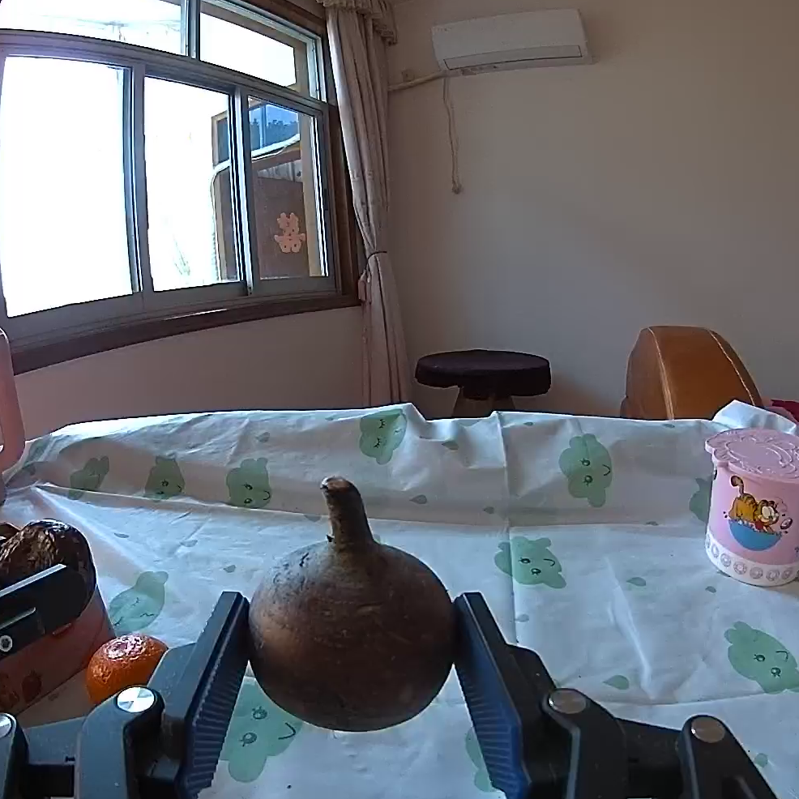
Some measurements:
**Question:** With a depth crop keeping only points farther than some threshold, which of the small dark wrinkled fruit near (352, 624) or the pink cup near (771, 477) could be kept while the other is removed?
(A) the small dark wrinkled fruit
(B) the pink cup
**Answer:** B

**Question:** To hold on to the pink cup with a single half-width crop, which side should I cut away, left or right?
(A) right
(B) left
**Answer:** B

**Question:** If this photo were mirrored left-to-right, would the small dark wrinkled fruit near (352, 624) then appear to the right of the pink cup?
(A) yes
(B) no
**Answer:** A

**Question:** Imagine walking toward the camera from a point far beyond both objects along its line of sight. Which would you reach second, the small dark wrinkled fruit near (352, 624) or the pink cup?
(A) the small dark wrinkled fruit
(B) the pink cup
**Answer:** A

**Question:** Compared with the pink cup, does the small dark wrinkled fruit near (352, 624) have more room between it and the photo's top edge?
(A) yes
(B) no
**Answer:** A

